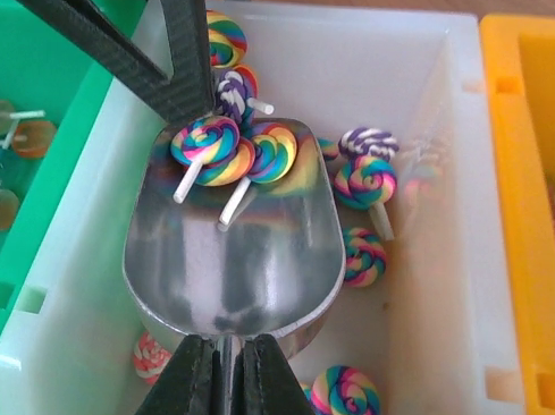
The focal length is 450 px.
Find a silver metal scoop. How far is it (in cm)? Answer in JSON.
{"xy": [243, 281], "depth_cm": 12.2}
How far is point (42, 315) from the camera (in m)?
0.111
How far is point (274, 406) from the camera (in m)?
0.064
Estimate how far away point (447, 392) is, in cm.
10.9
